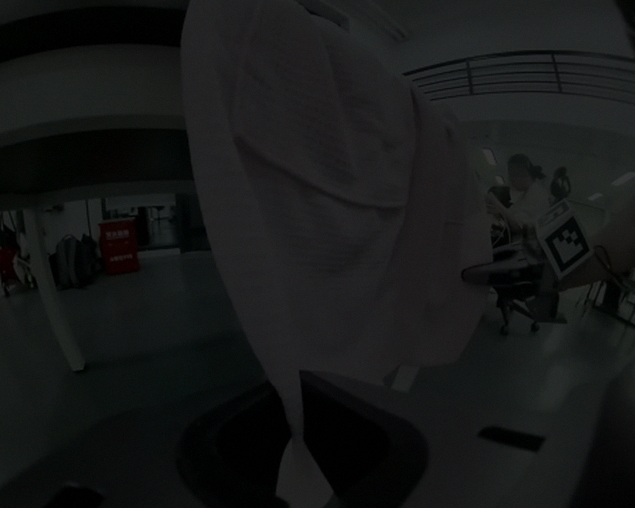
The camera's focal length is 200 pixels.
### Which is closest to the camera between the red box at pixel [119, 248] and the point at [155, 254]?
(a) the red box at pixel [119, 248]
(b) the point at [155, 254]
a

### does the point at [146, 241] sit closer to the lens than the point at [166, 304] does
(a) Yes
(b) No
b

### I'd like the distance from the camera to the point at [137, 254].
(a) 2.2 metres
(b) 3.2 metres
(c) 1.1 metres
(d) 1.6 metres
d

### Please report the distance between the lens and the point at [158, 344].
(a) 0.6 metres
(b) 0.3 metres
a

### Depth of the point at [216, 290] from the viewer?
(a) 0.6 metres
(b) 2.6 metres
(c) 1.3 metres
c

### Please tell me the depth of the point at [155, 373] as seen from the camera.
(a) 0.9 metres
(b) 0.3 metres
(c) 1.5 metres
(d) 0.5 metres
d

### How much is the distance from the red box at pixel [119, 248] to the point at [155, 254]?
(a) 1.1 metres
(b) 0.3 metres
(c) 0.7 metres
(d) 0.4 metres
c

